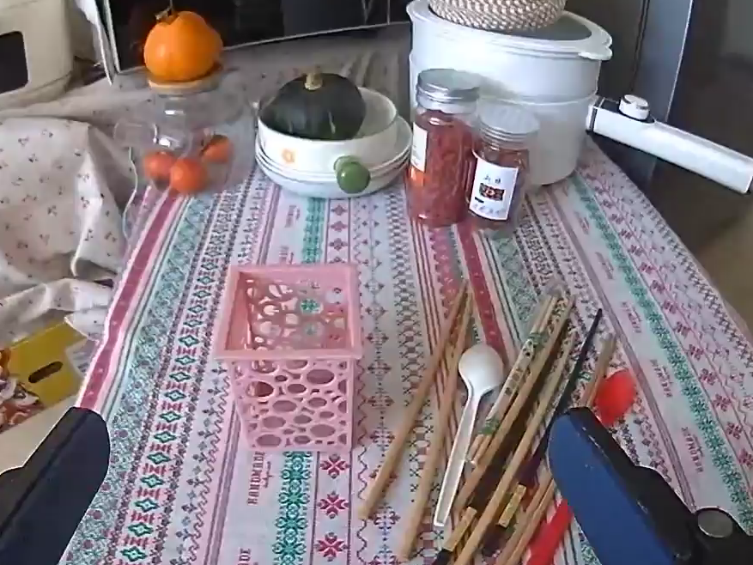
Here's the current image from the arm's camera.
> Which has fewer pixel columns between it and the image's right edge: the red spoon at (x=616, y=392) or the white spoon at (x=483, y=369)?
The red spoon.
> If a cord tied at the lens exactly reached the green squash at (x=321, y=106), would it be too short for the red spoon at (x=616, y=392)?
No.
